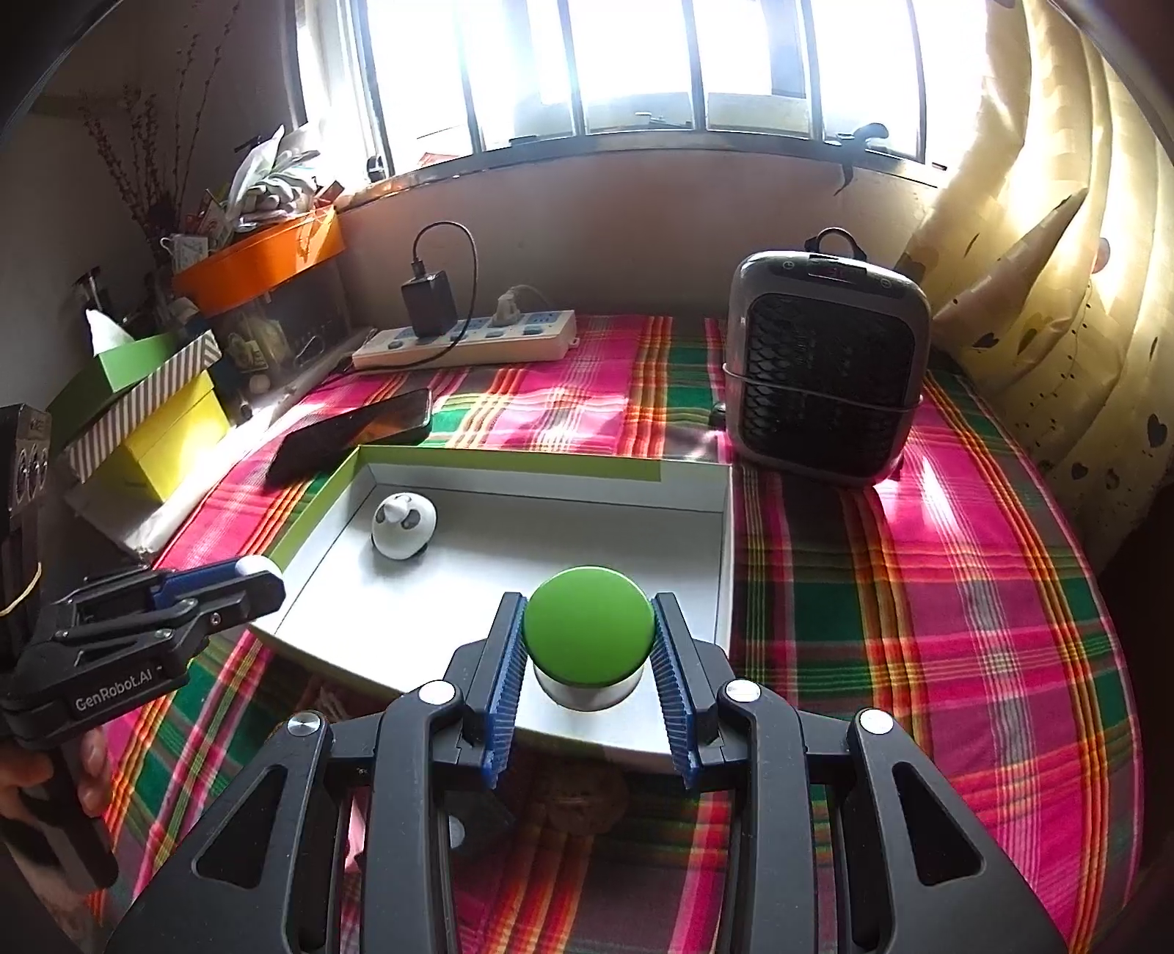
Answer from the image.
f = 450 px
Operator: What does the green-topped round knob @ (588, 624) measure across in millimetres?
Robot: 31 mm.
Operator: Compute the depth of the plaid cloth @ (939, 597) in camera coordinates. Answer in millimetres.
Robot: 181 mm.
